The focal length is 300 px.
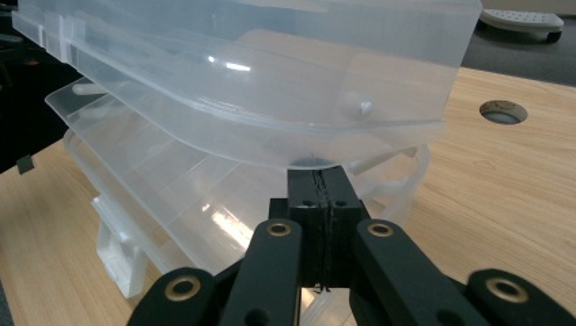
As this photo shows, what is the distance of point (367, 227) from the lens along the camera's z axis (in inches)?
2.93

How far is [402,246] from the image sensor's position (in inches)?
2.62

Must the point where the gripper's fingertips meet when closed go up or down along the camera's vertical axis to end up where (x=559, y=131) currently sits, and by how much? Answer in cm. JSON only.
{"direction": "up", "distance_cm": 4.1}

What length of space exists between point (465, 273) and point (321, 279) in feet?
0.70

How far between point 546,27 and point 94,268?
198.9 centimetres

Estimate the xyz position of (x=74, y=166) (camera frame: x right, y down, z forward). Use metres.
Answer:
(-0.320, 0.006, 0.439)

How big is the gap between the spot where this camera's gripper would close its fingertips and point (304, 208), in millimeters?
31

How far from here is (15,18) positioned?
0.28 metres

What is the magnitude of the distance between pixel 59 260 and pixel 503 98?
562 millimetres

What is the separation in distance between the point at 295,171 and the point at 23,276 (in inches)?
14.45

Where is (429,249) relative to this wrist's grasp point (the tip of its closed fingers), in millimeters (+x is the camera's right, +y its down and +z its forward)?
(116, 69, 145)

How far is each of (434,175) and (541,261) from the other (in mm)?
112

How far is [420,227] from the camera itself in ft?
0.90

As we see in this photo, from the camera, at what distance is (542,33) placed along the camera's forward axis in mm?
1444

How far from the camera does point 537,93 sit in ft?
1.22

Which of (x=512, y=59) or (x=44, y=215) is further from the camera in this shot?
(x=512, y=59)

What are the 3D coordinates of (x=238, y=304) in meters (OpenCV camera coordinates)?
(-0.008, 0.024, 0.051)

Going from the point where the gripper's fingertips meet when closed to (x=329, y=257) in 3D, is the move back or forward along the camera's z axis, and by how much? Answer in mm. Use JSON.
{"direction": "back", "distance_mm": 30}

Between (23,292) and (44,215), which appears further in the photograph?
(44,215)

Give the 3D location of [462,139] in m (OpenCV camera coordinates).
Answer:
(0.203, -0.027, 0.340)

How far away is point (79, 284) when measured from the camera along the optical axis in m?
0.29

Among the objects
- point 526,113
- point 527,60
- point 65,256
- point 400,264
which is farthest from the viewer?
point 527,60

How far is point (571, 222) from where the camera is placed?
253 millimetres

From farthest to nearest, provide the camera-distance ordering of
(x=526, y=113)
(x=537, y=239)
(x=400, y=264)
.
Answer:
(x=526, y=113), (x=537, y=239), (x=400, y=264)

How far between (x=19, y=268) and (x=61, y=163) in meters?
0.18

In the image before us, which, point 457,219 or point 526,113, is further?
point 526,113

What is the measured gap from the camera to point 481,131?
0.34 m
